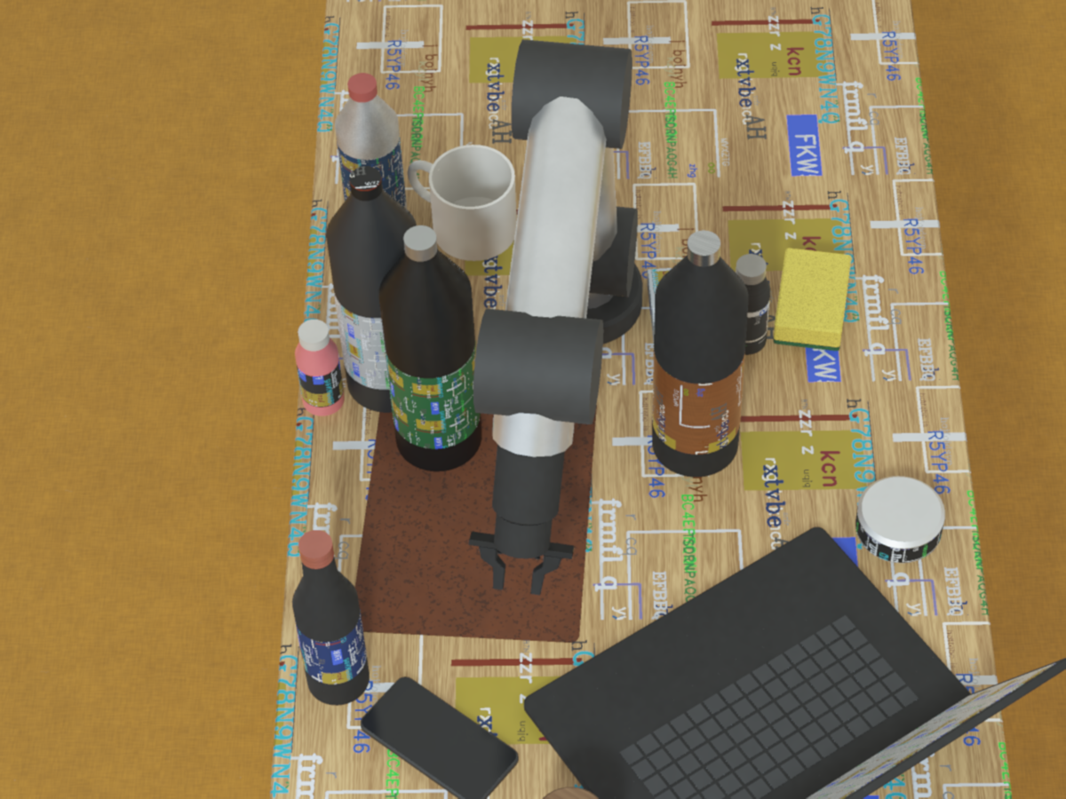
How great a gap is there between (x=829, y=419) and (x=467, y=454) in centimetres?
37.0

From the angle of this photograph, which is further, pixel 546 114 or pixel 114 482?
pixel 114 482

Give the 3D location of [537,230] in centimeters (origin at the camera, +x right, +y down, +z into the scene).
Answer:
(0.4, -14.9, 221.1)

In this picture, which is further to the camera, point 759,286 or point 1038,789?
point 1038,789

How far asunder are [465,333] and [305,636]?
12.90 inches

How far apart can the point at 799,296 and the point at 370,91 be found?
0.492 metres

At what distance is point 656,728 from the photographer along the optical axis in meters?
2.339

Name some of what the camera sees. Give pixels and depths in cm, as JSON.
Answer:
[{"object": "bottle", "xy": [359, 279], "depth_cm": 241.1}, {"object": "phone", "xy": [439, 740], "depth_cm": 234.2}]

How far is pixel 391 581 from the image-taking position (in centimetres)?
245.7

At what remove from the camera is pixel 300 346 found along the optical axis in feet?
8.250

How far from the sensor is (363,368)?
8.294ft

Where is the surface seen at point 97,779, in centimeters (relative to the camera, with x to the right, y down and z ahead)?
(-53.5, 46.7, 308.9)

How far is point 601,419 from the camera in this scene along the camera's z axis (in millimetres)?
2569

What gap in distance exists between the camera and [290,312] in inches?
138.74

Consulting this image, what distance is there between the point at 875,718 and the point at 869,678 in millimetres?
43

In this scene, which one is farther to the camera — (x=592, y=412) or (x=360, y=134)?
(x=360, y=134)

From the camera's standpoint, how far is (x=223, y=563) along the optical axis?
128.93 inches

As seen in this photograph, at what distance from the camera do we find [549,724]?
234.5cm
